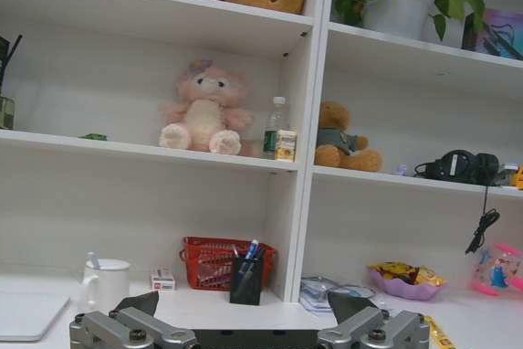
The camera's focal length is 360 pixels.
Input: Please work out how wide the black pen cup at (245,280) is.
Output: 6.9 cm
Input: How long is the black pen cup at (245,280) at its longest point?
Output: 10.6 cm
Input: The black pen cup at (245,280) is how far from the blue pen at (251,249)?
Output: 8.6 cm
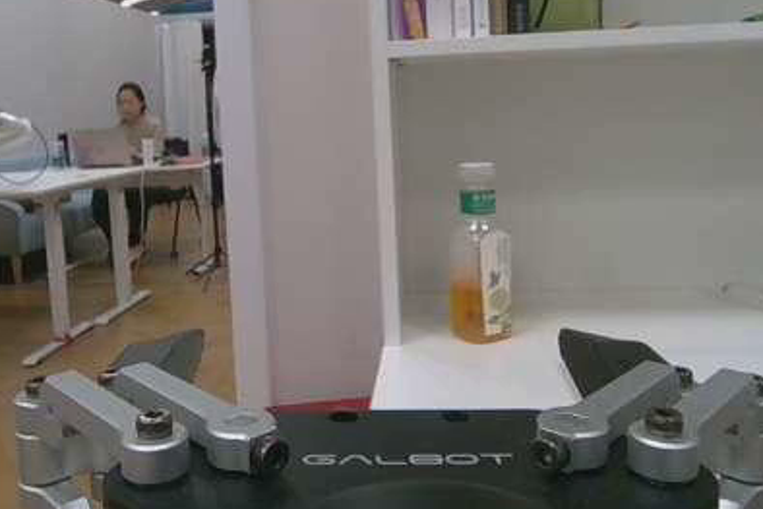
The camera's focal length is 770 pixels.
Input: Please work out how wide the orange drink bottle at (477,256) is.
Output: 6.8 cm
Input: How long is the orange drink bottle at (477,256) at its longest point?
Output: 20.2 cm
